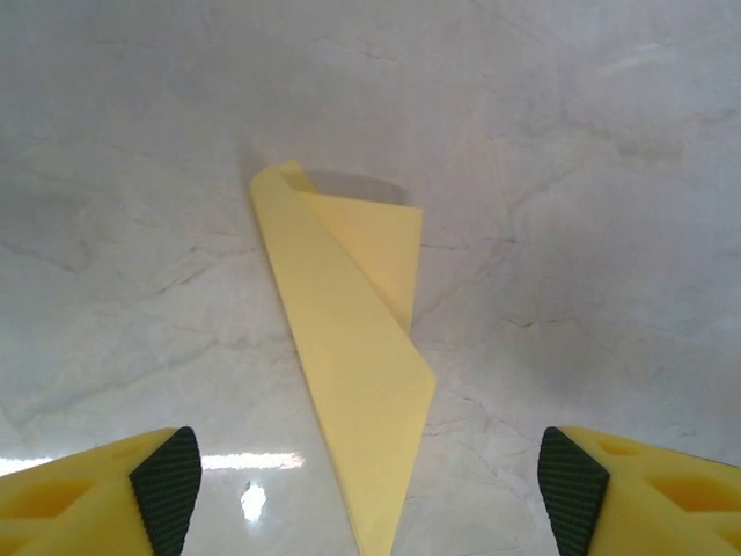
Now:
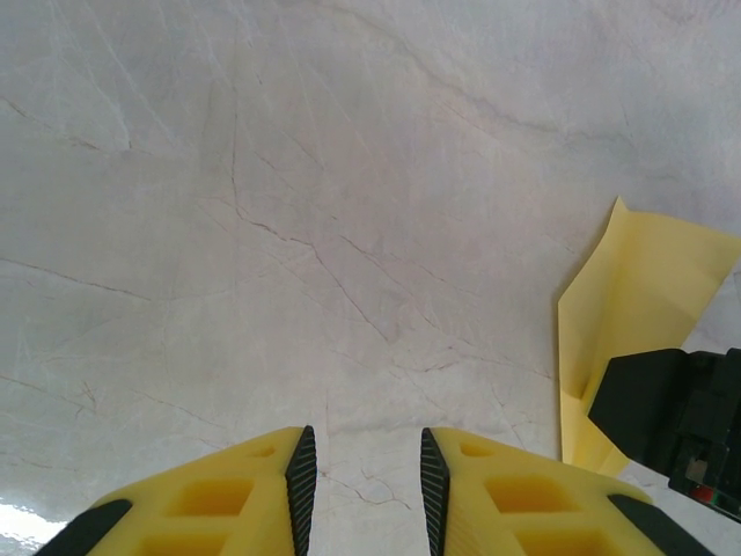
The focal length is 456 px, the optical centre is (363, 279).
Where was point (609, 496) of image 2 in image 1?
on the gripper
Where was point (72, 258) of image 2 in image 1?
out of view
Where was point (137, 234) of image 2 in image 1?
out of view
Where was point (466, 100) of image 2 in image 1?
out of view
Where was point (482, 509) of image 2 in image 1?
on the gripper
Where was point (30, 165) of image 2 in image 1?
out of view
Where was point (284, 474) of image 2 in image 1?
on the gripper
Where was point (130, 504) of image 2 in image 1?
on the gripper
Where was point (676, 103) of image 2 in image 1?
out of view
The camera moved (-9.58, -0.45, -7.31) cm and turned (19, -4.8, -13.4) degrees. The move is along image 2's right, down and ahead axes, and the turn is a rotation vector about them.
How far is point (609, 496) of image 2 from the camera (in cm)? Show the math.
In image 1: it moves with the camera, so can't triangulate
Depth: about 6.2 cm
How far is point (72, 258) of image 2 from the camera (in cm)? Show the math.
In image 1: out of view, so can't triangulate
Depth: about 16.4 cm
